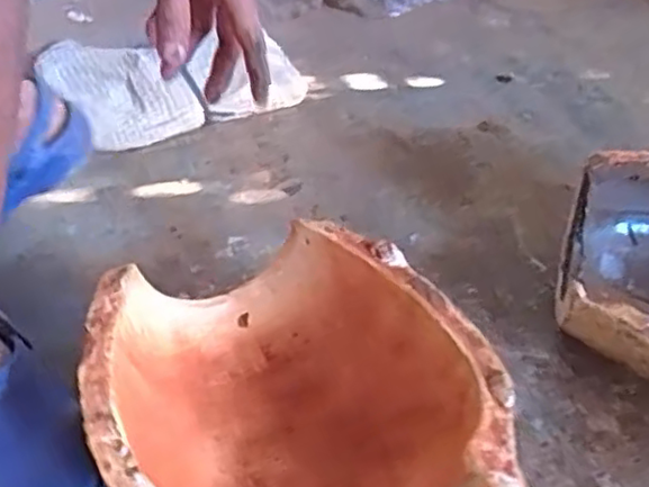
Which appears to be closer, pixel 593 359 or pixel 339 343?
pixel 339 343

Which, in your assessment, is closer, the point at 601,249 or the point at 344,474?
the point at 344,474

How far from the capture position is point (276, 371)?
653 millimetres

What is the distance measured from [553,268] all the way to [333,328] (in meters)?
0.29

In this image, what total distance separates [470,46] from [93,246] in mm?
713

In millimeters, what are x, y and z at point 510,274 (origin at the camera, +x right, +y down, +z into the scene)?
(212, 37, 813)

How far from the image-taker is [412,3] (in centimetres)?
124.5

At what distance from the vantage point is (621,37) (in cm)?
125.6

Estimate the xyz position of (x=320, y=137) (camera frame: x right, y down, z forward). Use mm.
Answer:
(-5, -144, 988)

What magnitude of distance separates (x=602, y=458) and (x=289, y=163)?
0.52 meters

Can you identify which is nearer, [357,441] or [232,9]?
[232,9]

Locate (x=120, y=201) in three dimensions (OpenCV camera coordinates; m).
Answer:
(-0.243, -0.049, 0.866)

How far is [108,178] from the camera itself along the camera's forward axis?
89.1 centimetres

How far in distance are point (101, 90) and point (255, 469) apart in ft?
2.01

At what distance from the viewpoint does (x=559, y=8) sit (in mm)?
1387

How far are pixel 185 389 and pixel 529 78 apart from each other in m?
0.78

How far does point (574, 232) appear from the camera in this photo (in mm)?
753

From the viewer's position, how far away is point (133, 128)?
93.2 cm

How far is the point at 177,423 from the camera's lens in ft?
1.92

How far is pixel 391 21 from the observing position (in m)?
1.21

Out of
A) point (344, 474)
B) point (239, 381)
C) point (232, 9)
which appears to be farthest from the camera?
point (239, 381)

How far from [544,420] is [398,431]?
168mm

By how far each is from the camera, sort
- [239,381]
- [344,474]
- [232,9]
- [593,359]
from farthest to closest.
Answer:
1. [593,359]
2. [239,381]
3. [344,474]
4. [232,9]
